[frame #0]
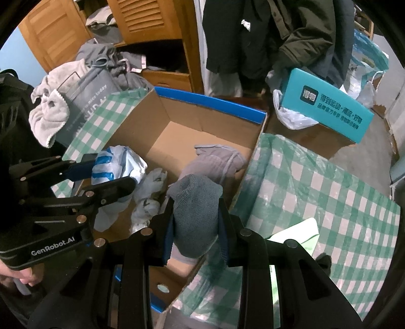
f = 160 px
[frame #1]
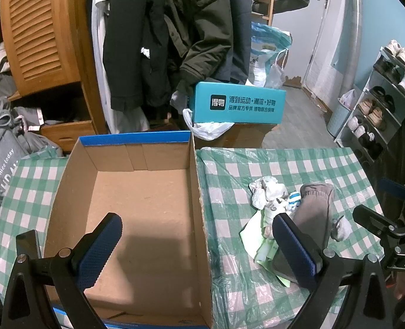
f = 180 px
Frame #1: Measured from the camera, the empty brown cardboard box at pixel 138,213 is 13 in away.
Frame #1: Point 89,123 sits 27 in from the camera.
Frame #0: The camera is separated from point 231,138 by 12 in.
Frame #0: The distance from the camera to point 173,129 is 14 in.
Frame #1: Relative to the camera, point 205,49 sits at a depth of 19 in.
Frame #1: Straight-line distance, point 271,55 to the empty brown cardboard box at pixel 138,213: 25 in.
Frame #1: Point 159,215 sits 13 in from the camera.
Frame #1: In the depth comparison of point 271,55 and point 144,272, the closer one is point 144,272.
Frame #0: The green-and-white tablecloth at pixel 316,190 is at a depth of 10 in.
